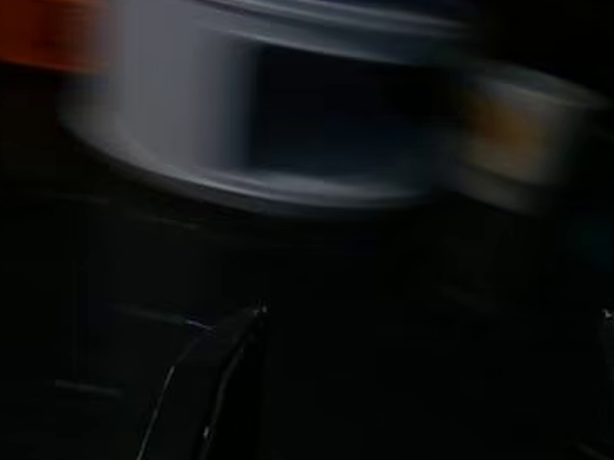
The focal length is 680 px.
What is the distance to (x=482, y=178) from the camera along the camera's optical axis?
0.447 m

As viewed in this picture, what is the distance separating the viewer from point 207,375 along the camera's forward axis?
0.082 metres

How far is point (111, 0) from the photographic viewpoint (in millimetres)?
361

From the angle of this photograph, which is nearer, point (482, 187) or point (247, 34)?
point (247, 34)

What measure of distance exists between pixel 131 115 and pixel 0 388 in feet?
0.607

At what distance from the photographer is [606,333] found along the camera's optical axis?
0.098 metres

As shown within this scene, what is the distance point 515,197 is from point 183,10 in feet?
0.798

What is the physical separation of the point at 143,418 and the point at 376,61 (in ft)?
1.009

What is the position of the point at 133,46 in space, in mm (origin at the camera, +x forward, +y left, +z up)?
(361, 89, 95)

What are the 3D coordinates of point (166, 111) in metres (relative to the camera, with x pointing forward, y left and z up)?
(0.364, 0.073, 0.062)

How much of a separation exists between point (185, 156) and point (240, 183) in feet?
0.106

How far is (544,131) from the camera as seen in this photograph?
42.6cm

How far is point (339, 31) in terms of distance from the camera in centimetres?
34.5

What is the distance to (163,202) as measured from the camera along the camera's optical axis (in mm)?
377

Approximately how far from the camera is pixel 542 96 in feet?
1.369

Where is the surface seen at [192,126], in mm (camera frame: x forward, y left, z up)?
(362, 60, 54)

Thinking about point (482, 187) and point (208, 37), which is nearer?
point (208, 37)

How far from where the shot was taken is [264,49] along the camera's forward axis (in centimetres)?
36.8

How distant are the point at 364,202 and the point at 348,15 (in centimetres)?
11.0

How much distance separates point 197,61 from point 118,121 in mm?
63
